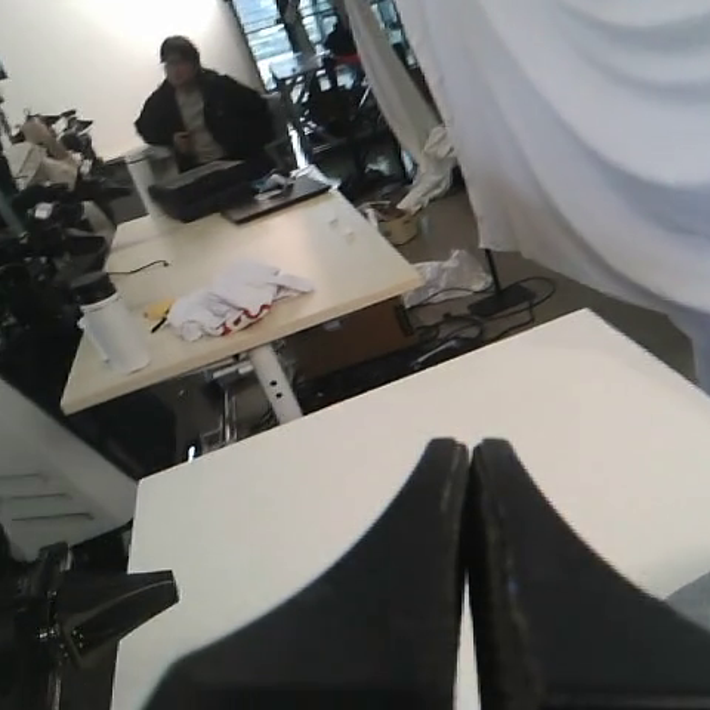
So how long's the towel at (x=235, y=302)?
0.26 meters
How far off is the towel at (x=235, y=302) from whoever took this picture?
1.44 meters
